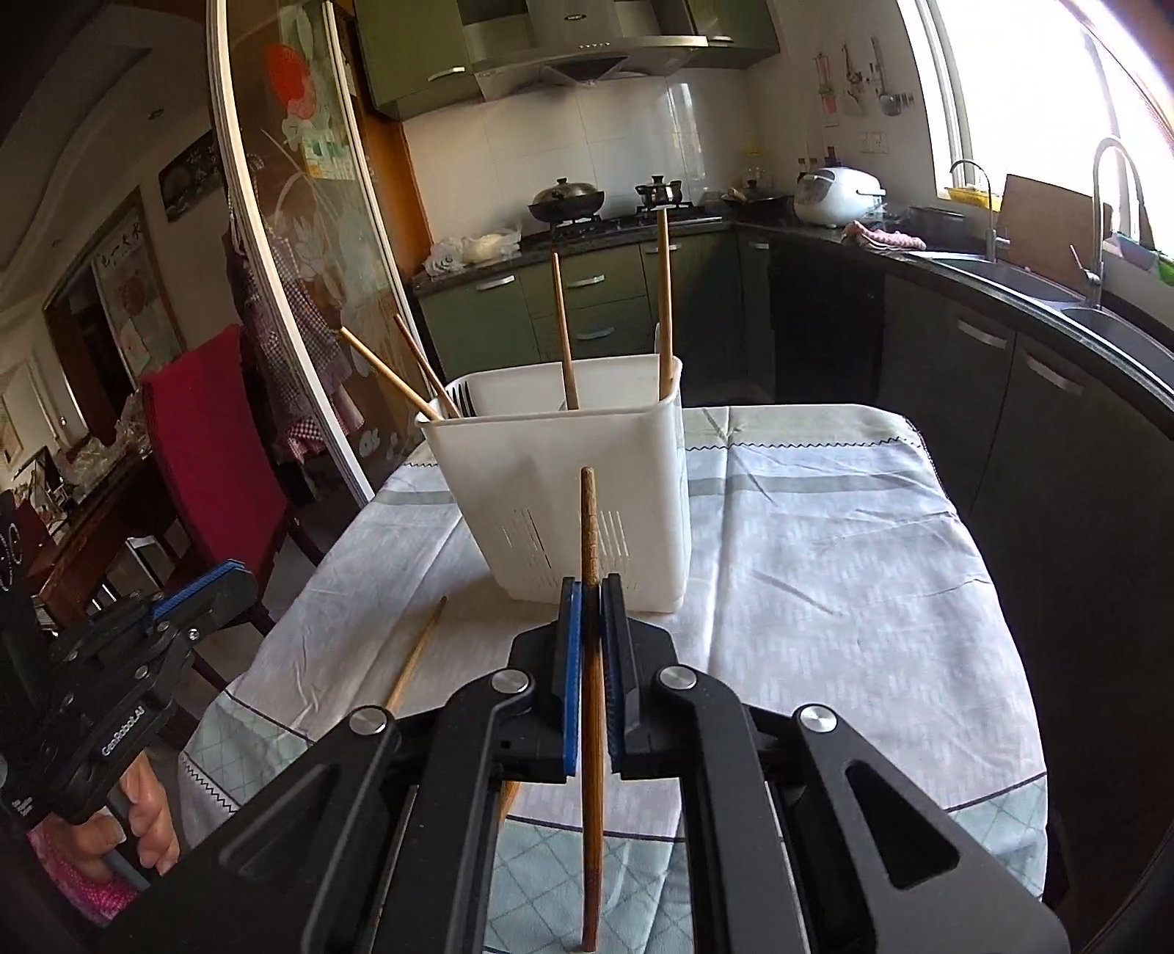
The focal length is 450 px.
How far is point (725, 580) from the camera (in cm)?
30.2
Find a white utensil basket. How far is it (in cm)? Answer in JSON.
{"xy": [511, 461], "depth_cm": 23.6}
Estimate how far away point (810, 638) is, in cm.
24.8
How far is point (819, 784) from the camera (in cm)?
4.6
